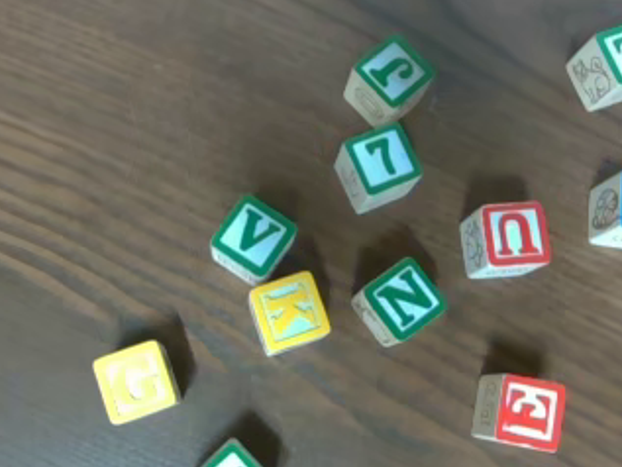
### Suppose the red-lettered cube at pixel (518, 413) stays put and the plain-looking yellow block at pixel (130, 371) gets nudged away from it. Seen from the camera, does the plain-looking yellow block at pixel (130, 371) slide left or right?
1. left
2. right
1

### From the camera's view, a person staring at the plain-looking yellow block at pixel (130, 371) hears 'look at the red-lettered cube at pixel (518, 413)'. Which way do they turn, right or left?
1. right
2. left
1

